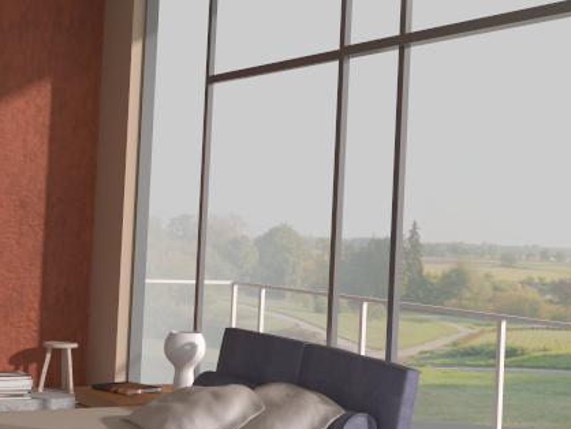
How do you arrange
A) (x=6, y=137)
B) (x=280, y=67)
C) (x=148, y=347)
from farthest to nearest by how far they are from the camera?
1. (x=148, y=347)
2. (x=6, y=137)
3. (x=280, y=67)

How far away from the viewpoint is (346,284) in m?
25.3

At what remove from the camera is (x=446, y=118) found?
982 inches

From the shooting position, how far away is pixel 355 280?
82.7ft

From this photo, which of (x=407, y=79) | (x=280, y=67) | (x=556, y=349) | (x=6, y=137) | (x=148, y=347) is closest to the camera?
(x=407, y=79)

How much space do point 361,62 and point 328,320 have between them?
19.5 meters

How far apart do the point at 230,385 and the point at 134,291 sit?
334cm

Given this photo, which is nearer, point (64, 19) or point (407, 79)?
point (407, 79)

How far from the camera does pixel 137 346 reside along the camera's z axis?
28.0 ft

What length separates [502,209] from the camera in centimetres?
2466

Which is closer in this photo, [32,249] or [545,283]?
[32,249]

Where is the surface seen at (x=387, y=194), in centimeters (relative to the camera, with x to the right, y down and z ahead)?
(212, -41, 2513)

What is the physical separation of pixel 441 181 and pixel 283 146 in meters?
3.42

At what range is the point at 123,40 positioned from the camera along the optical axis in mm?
8659

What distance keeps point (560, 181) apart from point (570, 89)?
6.20 ft

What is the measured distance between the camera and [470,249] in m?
24.8

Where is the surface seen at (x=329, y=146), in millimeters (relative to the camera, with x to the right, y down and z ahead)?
(940, -1420, 25381)

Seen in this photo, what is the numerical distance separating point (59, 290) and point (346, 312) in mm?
16683

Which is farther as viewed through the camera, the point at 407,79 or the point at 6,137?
the point at 6,137

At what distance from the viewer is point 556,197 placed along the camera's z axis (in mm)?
24455

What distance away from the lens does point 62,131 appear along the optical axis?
8883 mm

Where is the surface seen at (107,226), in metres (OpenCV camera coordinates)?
(-1.27, 0.08, 8.76)

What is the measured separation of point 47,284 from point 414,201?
55.0ft
